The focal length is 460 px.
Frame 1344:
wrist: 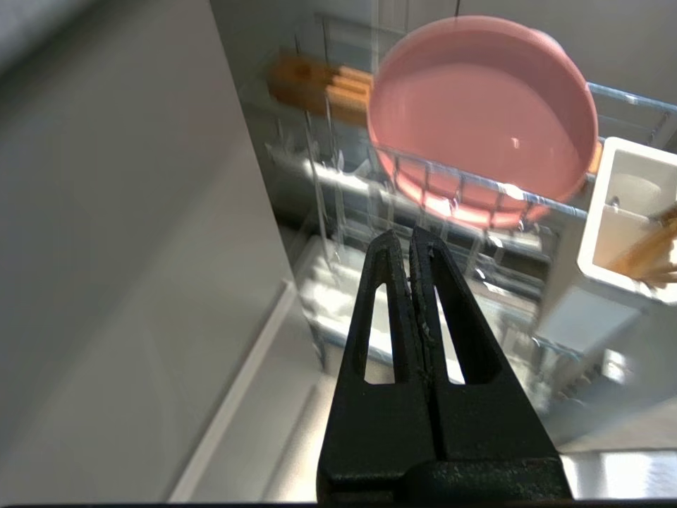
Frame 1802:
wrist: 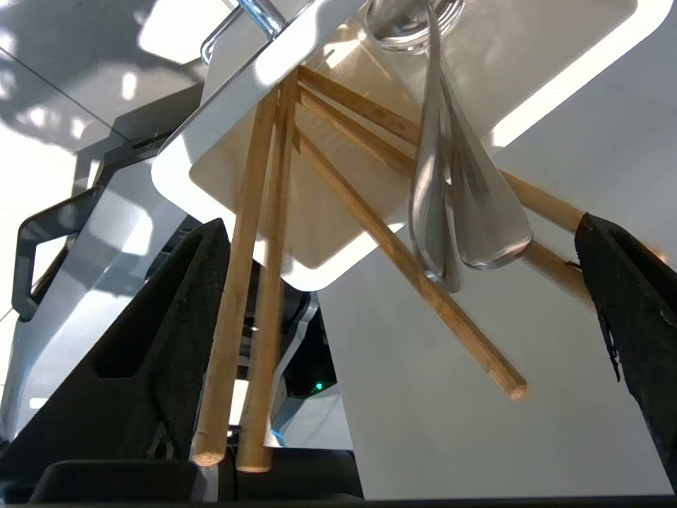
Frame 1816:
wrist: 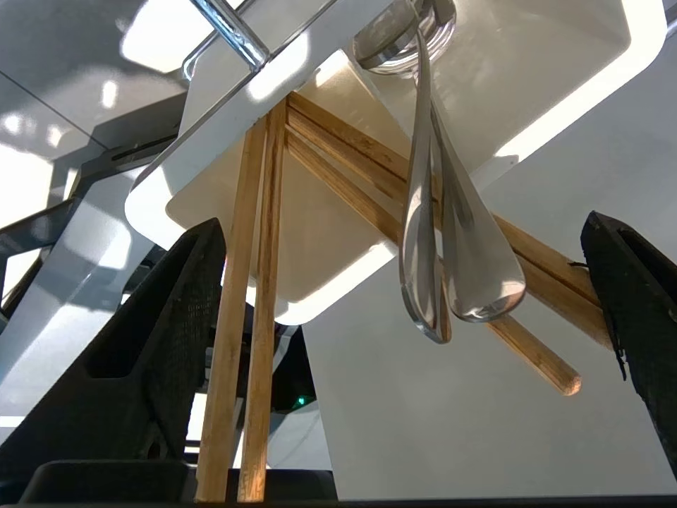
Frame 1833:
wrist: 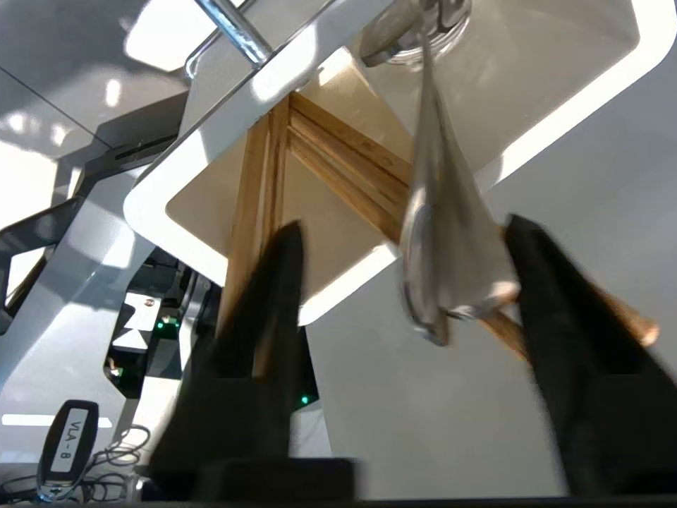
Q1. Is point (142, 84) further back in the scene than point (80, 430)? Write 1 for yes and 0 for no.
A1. 1

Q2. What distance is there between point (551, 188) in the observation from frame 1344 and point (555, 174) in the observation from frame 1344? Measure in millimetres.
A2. About 15 millimeters.

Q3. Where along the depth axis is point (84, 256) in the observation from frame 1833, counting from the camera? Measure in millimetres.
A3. It's roughly 541 millimeters from the lens.

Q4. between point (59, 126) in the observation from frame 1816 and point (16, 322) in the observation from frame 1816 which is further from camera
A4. Point (59, 126) in the observation from frame 1816 lies farther out.

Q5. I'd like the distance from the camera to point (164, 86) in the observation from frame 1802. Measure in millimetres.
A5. Estimated at 702 millimeters.

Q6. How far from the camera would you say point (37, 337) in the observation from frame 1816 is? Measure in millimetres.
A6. It's roughly 581 millimeters from the lens.

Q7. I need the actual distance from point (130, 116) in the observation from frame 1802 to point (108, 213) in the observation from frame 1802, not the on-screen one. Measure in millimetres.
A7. Around 246 millimeters.

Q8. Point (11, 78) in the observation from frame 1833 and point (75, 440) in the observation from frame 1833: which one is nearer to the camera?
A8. Point (75, 440) in the observation from frame 1833 sits closer.

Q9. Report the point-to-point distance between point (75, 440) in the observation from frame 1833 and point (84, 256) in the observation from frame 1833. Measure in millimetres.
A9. Best guess: 269 millimeters.

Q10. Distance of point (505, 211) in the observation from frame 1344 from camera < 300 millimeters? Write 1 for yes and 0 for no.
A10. 0

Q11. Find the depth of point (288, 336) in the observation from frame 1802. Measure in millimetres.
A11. Roughly 729 millimeters from the viewpoint.

